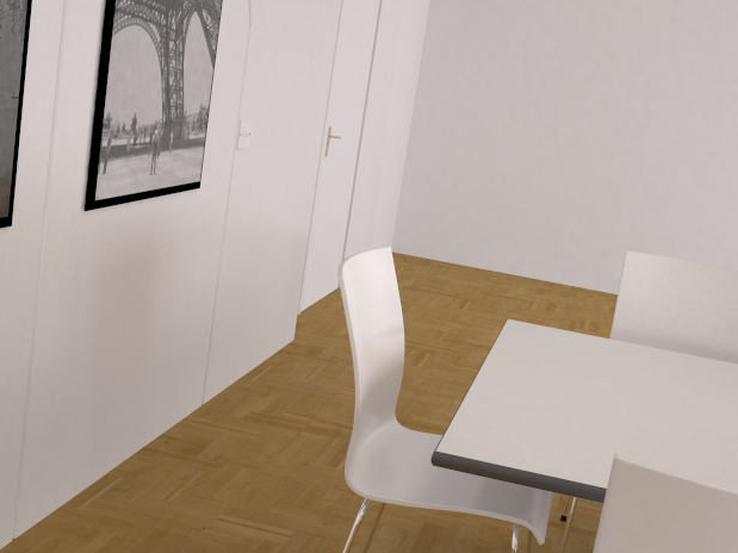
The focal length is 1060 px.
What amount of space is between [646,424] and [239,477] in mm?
1643

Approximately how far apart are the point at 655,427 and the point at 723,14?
5748 mm

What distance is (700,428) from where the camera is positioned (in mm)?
2283

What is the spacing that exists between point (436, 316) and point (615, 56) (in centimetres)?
260

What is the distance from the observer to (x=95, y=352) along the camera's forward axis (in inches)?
124

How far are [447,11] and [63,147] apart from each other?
17.7 ft

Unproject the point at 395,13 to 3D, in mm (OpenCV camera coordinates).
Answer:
(168, -1679, 6721)

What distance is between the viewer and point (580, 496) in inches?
73.4

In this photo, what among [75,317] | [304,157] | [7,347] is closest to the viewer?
[7,347]

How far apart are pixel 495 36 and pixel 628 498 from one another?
6.57 metres

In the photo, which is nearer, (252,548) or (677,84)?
(252,548)

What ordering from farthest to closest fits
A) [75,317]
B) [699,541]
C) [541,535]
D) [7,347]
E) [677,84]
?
[677,84] > [75,317] > [7,347] > [541,535] > [699,541]

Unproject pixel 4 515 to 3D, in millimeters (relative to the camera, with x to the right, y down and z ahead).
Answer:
(-946, 621, 2810)

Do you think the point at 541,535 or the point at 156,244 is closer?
the point at 541,535

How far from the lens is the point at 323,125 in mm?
5015

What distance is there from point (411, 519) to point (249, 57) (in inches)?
69.1

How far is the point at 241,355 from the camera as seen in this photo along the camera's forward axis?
14.7 ft

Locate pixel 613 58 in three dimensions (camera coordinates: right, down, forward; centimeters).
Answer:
(175, -156, 747)

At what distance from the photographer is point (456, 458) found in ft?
6.26

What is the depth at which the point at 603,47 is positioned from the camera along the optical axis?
747 cm

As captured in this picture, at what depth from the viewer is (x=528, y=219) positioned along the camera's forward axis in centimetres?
779

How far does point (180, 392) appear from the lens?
12.7 ft

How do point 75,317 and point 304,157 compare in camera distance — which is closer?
point 75,317
